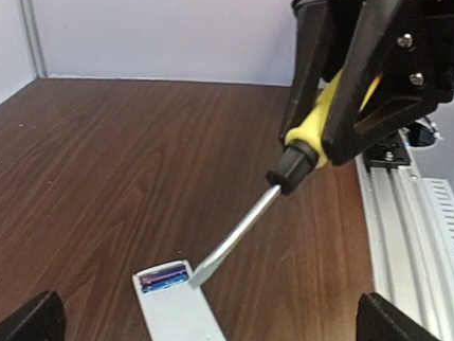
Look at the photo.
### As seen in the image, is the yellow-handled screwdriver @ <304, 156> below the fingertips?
No.

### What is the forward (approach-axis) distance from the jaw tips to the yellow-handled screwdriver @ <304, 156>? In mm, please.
I'd say 52 mm.

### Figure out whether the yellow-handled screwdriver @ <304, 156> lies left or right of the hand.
Hmm, right.

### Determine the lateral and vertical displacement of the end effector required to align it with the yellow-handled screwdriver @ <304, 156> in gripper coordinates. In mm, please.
The gripper should go 35 mm right and 25 mm up.

